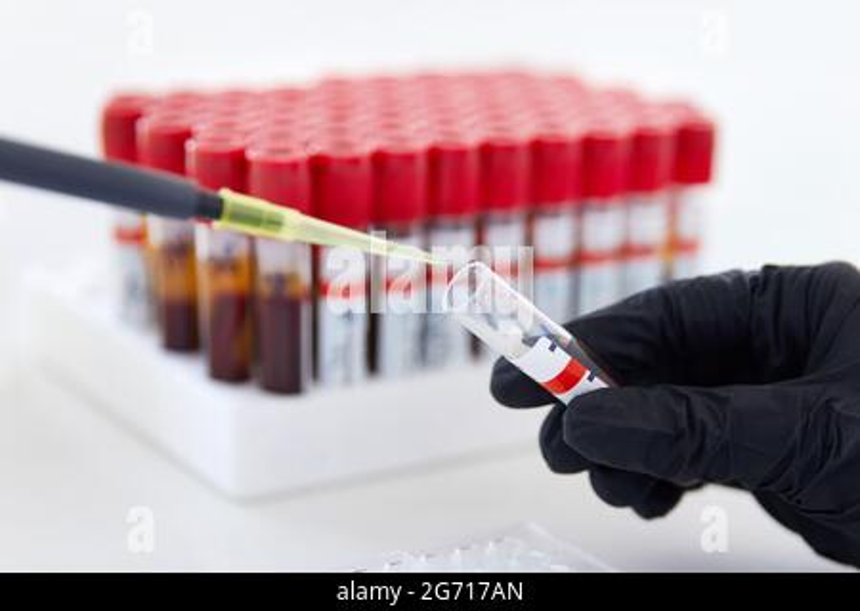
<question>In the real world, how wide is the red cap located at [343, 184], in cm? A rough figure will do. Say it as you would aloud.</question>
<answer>Two centimetres</answer>
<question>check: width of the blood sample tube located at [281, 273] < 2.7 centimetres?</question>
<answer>Yes</answer>
